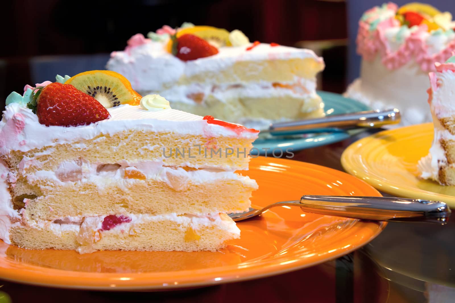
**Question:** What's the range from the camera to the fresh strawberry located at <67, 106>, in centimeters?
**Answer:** Approximately 34.4 cm.

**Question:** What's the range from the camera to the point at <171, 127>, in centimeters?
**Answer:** Approximately 35.4 cm.

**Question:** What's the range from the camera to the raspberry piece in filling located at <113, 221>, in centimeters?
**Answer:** Approximately 36.5 cm.

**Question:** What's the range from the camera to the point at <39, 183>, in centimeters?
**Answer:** Approximately 35.8 cm.

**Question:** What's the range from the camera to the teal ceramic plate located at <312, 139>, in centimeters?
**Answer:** Approximately 49.7 cm.

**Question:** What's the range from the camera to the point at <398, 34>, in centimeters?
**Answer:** Approximately 63.9 cm.

